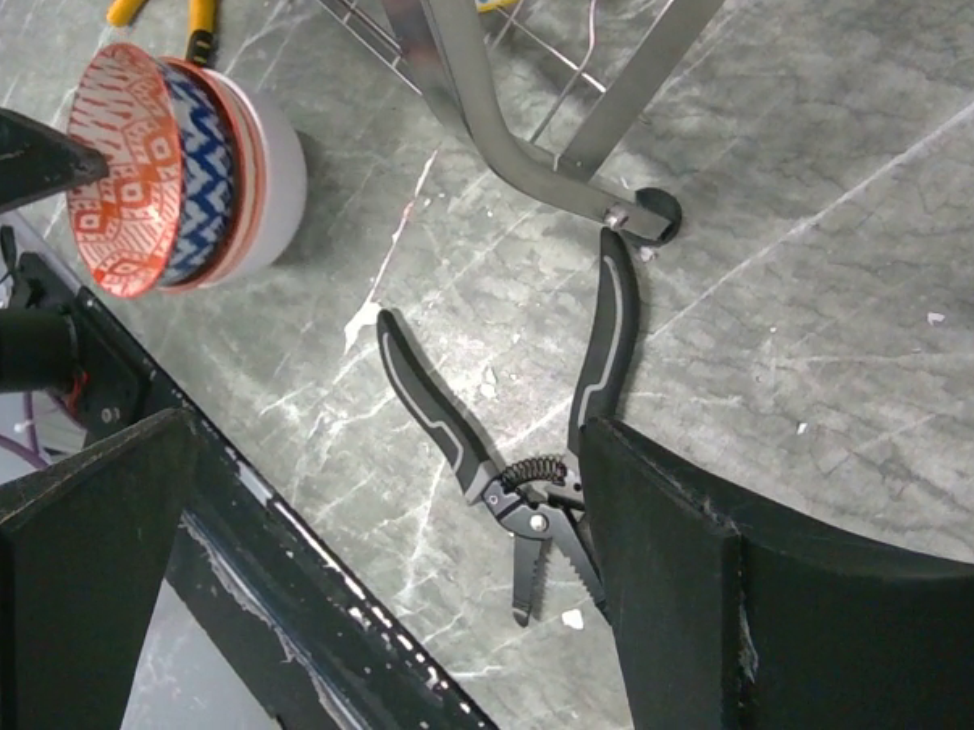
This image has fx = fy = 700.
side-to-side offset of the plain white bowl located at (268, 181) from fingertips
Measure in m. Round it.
The lateral shift required before the jaws line up with the plain white bowl located at (268, 181) is 0.06 meters left.
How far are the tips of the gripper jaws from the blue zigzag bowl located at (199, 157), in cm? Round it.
The blue zigzag bowl located at (199, 157) is located 21 centimeters from the end effector's fingertips.
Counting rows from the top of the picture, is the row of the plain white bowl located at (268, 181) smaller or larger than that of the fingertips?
The row number is smaller for the plain white bowl located at (268, 181).
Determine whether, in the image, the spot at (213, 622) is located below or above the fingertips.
In the image, the spot at (213, 622) is below the fingertips.
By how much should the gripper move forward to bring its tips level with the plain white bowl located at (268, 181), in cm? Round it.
Depth-wise, along the approach, the plain white bowl located at (268, 181) lies in front of the fingers by 19 centimeters.
